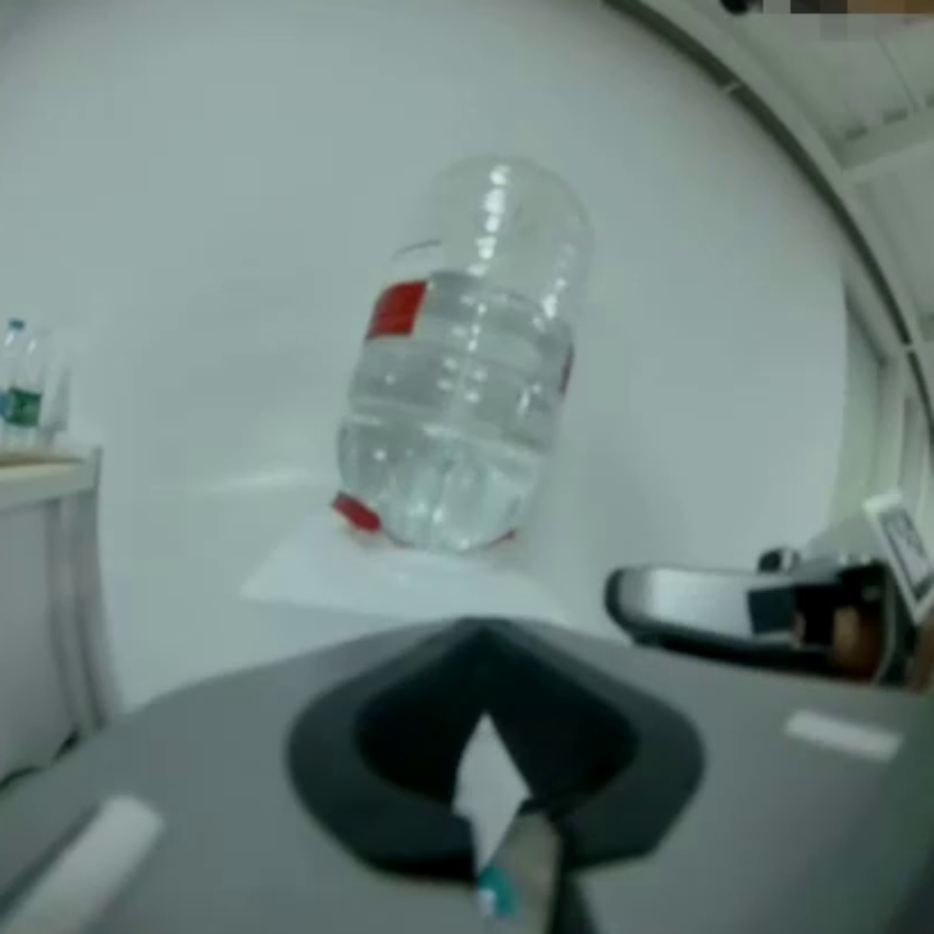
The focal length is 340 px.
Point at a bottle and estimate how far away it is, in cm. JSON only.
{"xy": [465, 361], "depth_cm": 30.6}
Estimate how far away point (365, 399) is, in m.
0.321
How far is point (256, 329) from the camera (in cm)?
48.5
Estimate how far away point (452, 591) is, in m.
0.284
